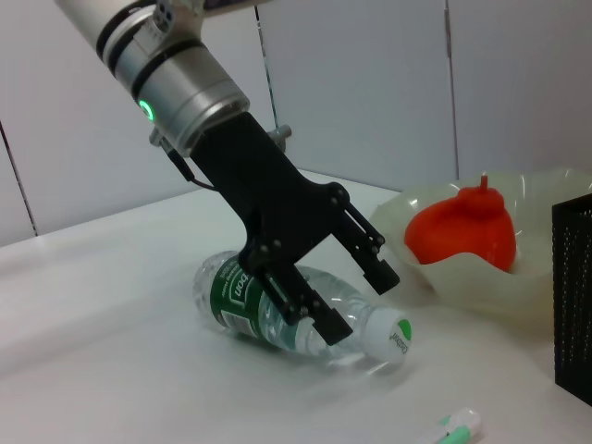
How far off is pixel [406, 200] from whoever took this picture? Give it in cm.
53.1 cm.
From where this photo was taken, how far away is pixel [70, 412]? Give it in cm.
38.7 cm.
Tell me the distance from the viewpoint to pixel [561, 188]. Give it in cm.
50.9 cm.
